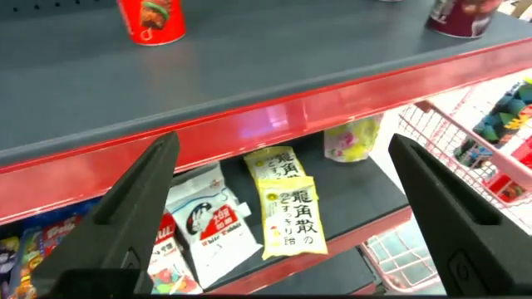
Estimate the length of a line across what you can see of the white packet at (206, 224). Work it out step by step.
Actual size: about 12.4 cm
Edges: (183, 236), (238, 208)
Size in pixels = sqrt((238 - 183)^2 + (236 - 208)^2) = 62 px
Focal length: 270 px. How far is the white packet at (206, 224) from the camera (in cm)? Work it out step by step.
Depth = focal length * actual size / size in pixels = 270 * 12.4 / 62 = 54.0 cm
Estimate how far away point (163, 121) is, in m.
0.221
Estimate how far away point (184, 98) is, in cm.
23.7
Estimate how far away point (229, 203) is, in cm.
59.2
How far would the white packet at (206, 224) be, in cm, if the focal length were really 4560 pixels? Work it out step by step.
Depth = focal length * actual size / size in pixels = 4560 * 12.4 / 62 = 912.0 cm
